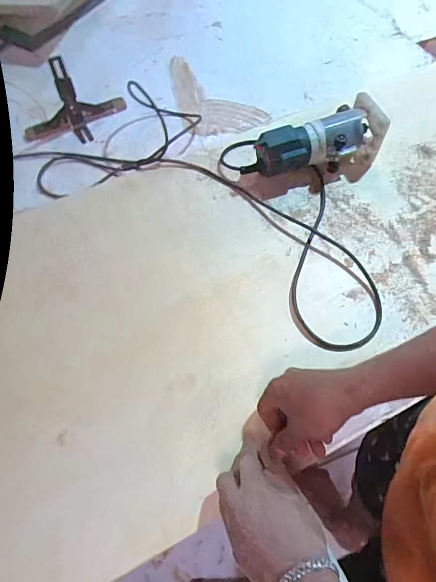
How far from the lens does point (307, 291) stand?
22.37 inches

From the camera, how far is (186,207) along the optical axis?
639 millimetres

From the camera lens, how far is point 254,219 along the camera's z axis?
625mm

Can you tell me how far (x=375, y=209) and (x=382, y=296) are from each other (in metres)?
0.16

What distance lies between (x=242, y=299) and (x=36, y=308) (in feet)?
0.94

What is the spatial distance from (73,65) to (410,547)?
3.478ft

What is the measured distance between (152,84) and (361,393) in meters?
0.72

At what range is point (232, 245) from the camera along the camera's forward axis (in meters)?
0.60

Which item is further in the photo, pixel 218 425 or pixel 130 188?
pixel 130 188

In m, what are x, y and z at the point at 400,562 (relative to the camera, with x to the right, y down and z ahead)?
(0.177, 0.263, 0.377)

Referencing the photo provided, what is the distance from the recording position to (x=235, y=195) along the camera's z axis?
0.64 meters

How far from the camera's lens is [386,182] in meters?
0.66

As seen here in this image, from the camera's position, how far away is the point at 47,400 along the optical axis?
0.49 m

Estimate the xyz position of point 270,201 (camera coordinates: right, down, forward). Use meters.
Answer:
(0.085, -0.147, 0.639)

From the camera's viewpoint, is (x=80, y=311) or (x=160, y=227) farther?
(x=160, y=227)

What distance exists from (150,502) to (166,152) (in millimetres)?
537

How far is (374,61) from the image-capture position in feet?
2.75

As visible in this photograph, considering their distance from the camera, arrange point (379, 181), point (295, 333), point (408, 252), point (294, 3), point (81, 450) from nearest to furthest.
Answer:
1. point (81, 450)
2. point (295, 333)
3. point (408, 252)
4. point (379, 181)
5. point (294, 3)

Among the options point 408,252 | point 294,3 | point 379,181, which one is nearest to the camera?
point 408,252

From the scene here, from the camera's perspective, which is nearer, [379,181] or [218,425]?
[218,425]

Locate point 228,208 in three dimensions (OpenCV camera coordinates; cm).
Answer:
(1.7, -13.5, 63.5)

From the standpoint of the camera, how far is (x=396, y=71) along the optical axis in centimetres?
82.3

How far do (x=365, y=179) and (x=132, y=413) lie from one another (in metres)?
0.53
